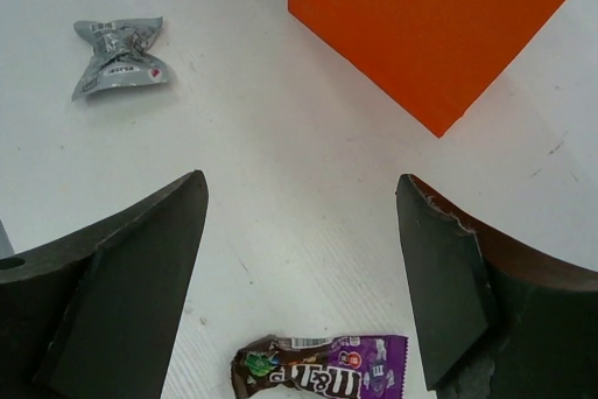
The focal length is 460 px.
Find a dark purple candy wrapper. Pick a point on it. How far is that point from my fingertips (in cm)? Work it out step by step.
Where the fingertips would meet: at (301, 185), depth ≈ 14.9 cm
Dark purple candy wrapper: at (352, 371), depth ≈ 34.1 cm
Ahead = object depth - fingertip depth = 34.1 - 14.9 = 19.2 cm
Right of the fingertips ≈ 3.0 cm
Down from the fingertips ≈ 16.2 cm
Straight-line distance = √(ahead² + right² + down²) = √(19.2² + 3.0² + 16.2²) = 25.3 cm
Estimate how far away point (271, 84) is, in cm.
45.3
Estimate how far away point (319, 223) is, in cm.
40.7
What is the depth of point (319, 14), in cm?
44.0
